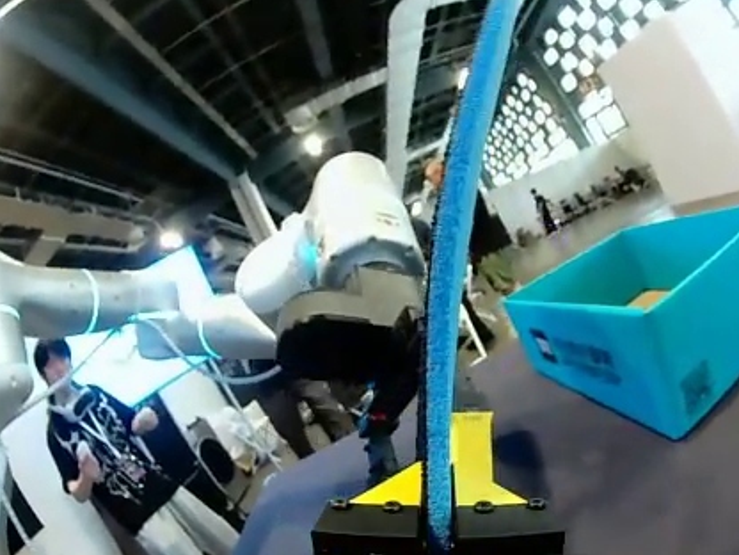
Input: I'm trying to figure out if the surface at (x=402, y=490) or the surface at (x=219, y=495) is closer to the camera. Which?
Output: The surface at (x=402, y=490)
Input: Is it the case that the insole near (x=443, y=246) lies farther from the camera than the surface at (x=556, y=107)?
Output: No
Input: The surface at (x=359, y=59) — depth? I need it in feet.
Output: 18.4 feet
Input: Q: distance between the insole near (x=443, y=246) and the surface at (x=269, y=73)? I need it in feet.
Output: 20.4 feet
Input: So how far away from us is the surface at (x=580, y=210) in this picture? I need it in feet.
Output: 19.9 feet
Input: Quick one: depth of the surface at (x=139, y=217)? I need it in feet.
Output: 19.1 feet
Input: the camera and the surface at (x=269, y=73) more than 40 feet apart?
Output: No
